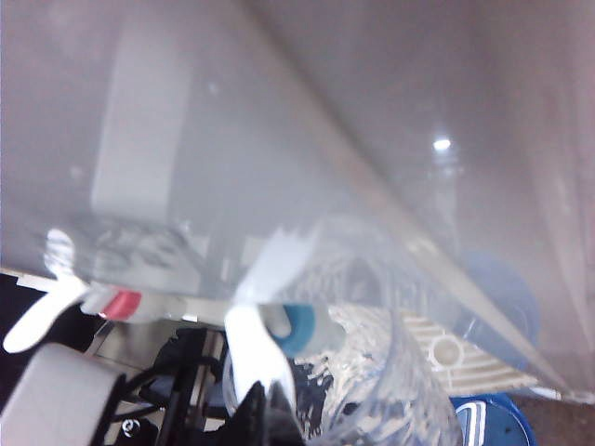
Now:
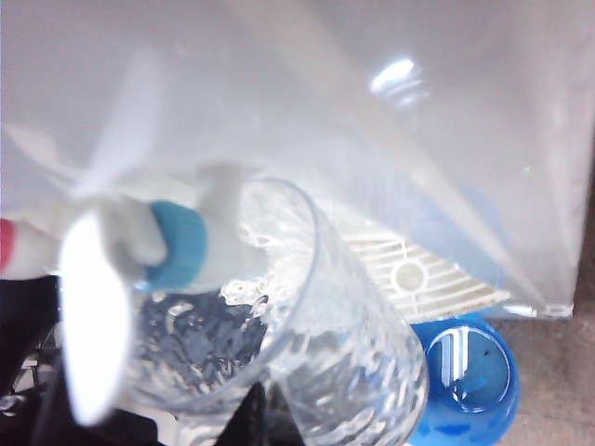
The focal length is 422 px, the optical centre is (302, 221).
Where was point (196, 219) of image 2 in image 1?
[308, 306]
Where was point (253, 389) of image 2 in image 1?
on the gripper
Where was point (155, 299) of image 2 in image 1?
hidden
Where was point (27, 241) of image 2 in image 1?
[150, 294]
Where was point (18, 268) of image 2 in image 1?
[139, 315]
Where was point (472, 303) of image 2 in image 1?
[502, 384]
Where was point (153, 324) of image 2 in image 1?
hidden
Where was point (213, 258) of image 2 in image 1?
[316, 335]
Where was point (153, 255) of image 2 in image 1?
[283, 332]
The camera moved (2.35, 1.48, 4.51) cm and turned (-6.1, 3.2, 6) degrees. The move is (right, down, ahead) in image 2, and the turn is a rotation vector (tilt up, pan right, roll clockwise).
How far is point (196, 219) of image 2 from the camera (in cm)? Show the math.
In image 1: (308, 306)
Lens distortion: small
Without the rotation = (308, 306) rotated by (6.1, -3.2, -6) degrees = (291, 260)
Disparity in x = 291 - 196 = 95 px
Pixels from centre = 291 - 302 = -11 px
Depth = (focal length * move right - pixels from centre * move ahead) / disparity = (422 * 2.35 - (-11) * 4.51) / 95 = (991.7 - (-49.61)) / 95 = 1041.31 / 95 = 11.0 cm
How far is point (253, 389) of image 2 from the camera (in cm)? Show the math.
In image 1: it moves with the camera, so can't triangulate
Estimated depth: about 9.1 cm
